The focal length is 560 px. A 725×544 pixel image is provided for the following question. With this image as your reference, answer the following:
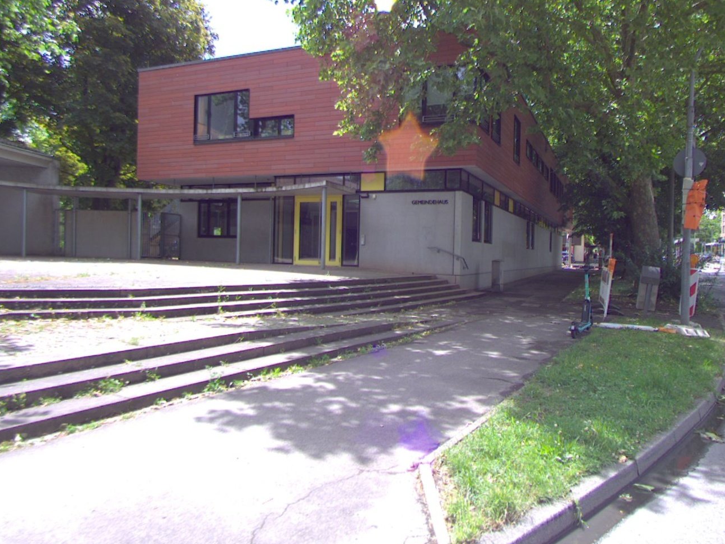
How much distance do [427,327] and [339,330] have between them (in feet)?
6.99

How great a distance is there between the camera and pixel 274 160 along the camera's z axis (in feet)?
66.8

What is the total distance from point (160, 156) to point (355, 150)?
8685 mm

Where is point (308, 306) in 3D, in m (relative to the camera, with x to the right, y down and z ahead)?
(-0.99, 0.61, 10.40)

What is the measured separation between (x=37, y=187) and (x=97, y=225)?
2.98 metres

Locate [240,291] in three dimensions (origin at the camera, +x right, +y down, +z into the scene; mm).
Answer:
(-2213, 335, 10208)

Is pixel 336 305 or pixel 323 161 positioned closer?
pixel 336 305

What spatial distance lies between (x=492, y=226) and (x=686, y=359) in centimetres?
1562

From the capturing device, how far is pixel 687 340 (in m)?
8.90

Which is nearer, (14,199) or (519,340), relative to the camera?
(519,340)

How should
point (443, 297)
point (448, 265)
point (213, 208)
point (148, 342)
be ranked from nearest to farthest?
point (148, 342) → point (443, 297) → point (448, 265) → point (213, 208)

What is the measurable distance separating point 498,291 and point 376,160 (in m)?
6.09

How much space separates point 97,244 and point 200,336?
768 inches

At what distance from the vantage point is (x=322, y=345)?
7.47 metres

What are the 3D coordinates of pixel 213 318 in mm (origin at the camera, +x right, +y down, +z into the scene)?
(-2198, 659, 8296)

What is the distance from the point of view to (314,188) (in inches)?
732

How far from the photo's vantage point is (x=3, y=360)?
16.0 ft

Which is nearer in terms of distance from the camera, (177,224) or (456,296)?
(456,296)

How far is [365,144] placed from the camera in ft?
61.6

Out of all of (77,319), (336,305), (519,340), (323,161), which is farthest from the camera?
(323,161)

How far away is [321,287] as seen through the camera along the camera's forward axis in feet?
39.8

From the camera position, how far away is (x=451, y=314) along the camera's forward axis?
38.5ft

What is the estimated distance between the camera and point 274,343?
6.85m
